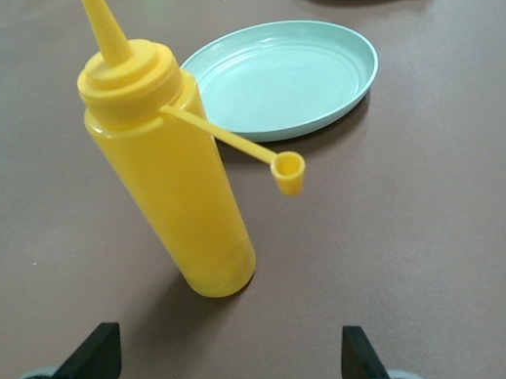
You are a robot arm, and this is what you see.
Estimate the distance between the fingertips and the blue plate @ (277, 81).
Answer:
It's 28.3 centimeters.
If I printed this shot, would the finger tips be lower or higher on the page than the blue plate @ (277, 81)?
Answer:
The finger tips are lower in the shot.
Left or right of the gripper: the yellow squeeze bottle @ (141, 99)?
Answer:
My answer: left.
